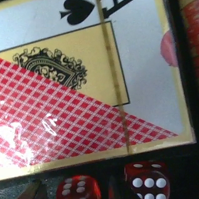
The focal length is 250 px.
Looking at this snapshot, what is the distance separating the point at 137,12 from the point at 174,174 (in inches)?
2.45

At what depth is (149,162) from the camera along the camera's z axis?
3.80 inches

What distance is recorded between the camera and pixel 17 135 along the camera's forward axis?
0.087 metres

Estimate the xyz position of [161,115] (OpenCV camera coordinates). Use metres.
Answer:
(0.021, 0.005, 0.085)

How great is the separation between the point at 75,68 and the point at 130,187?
0.048 meters

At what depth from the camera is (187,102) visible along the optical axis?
0.279ft

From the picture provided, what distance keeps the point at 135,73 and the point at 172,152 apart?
3.3cm

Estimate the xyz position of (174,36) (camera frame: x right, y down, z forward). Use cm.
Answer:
(2.5, -2.1, 8.5)

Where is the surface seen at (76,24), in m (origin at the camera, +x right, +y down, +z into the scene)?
(-0.008, -0.025, 0.083)

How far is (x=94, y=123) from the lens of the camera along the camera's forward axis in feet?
0.281

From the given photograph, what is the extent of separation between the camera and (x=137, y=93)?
8.4cm

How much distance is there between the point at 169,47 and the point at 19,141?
6.1 cm

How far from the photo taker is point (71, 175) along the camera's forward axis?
10.1cm

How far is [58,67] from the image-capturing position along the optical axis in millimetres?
84

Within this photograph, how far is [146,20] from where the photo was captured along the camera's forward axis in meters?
0.083

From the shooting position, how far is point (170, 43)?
0.275 ft

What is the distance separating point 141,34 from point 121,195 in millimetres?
54
